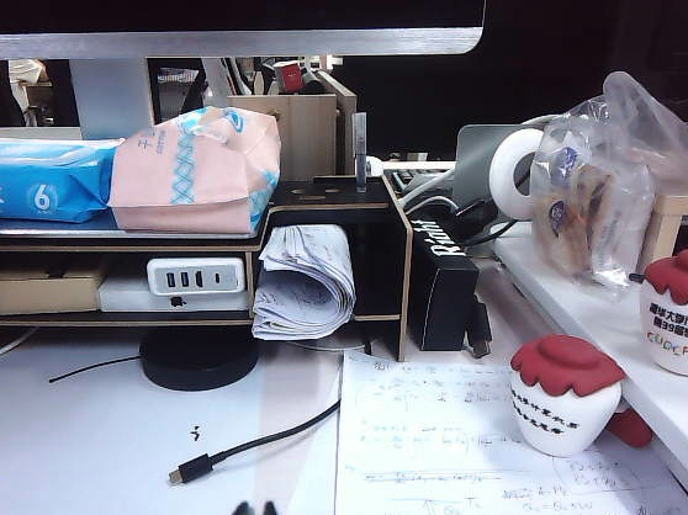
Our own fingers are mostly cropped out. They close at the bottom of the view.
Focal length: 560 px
forward gap from the jaw tips along the tool axis to the monitor stand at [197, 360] ... 0.292 meters
required lateral move for the monitor stand ... left
